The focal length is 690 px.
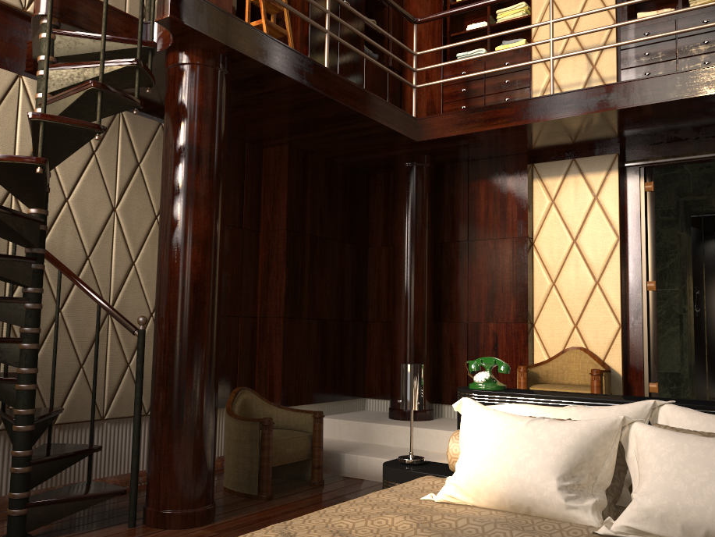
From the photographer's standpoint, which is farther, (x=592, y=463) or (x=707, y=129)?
(x=707, y=129)

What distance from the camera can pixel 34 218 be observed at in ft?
9.34

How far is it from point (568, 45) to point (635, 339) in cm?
213

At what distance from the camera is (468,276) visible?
203 inches

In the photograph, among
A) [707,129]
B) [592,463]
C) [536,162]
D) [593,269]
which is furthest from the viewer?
[536,162]

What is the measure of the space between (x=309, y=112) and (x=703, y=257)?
396 cm

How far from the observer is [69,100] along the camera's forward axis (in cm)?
280

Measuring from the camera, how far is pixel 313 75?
3.79 meters

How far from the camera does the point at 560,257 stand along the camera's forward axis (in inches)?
192

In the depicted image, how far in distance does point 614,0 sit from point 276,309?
3188 millimetres

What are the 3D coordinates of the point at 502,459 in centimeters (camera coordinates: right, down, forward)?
(40, 53, 192)

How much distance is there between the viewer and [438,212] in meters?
5.34

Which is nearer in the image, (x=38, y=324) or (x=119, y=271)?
(x=38, y=324)

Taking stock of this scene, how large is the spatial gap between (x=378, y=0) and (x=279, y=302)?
270cm

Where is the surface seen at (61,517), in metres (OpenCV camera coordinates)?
(-1.25, 1.05, 2.91)

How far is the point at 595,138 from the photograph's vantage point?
4.60 metres

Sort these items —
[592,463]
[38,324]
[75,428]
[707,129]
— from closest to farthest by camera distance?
[592,463], [38,324], [75,428], [707,129]

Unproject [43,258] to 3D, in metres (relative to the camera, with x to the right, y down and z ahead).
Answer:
(-1.33, -0.04, 2.92)

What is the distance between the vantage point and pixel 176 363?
313 cm

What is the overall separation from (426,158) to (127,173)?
2159 millimetres

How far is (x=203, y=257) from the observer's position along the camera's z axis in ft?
10.5

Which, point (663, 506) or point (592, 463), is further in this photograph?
point (592, 463)

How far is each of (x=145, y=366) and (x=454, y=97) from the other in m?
3.17
